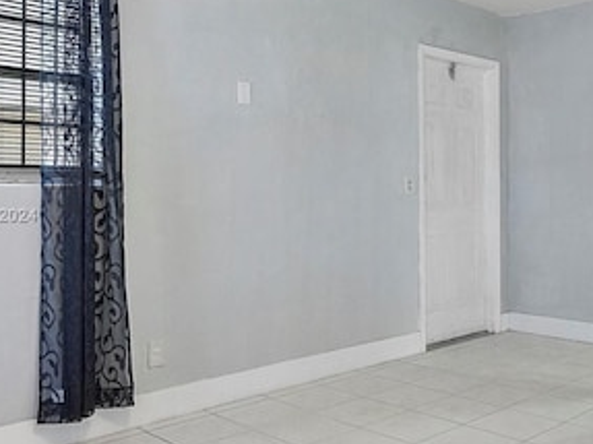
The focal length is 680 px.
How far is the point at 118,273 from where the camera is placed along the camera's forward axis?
10.8 feet

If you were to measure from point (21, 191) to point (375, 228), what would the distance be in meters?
2.08

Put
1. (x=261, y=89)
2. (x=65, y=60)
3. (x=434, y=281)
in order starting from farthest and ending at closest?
1. (x=434, y=281)
2. (x=261, y=89)
3. (x=65, y=60)

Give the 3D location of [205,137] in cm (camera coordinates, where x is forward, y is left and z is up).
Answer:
(369, 44, 44)

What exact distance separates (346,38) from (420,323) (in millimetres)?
1990

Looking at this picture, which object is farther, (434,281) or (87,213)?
(434,281)

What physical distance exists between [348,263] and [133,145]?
4.94 ft

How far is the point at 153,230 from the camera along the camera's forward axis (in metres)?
3.53

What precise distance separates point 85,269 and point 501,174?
133 inches

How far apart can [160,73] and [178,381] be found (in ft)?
5.05

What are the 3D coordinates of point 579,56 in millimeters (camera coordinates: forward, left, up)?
(4840, -2141, 1260)

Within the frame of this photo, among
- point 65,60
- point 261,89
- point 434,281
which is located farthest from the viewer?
point 434,281

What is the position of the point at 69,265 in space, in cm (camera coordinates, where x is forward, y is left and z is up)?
(317, 94, -19)

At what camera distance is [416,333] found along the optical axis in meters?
4.67

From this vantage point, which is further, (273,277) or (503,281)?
(503,281)

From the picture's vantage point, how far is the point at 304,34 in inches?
160

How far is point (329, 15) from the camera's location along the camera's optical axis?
4178 mm

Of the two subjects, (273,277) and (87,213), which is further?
(273,277)

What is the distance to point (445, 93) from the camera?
5.03 metres

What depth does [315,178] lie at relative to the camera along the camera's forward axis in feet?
13.5

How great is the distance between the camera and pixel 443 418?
10.9 ft

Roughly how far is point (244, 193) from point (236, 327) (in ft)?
2.39

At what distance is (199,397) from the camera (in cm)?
369
